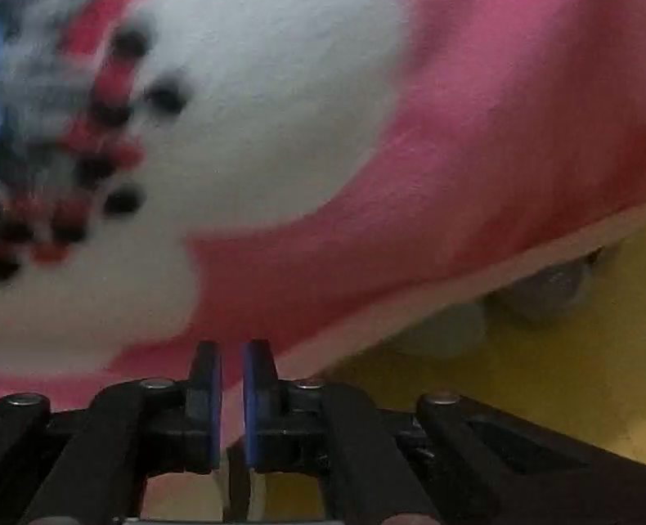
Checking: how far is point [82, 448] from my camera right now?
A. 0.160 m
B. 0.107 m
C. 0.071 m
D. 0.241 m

C

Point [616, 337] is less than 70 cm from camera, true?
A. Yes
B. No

A

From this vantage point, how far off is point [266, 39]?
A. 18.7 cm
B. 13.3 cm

B

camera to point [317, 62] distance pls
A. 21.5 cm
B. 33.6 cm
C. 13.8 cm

C

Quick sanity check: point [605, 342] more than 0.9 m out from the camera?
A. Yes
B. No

B

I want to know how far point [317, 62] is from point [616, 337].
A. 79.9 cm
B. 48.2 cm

B

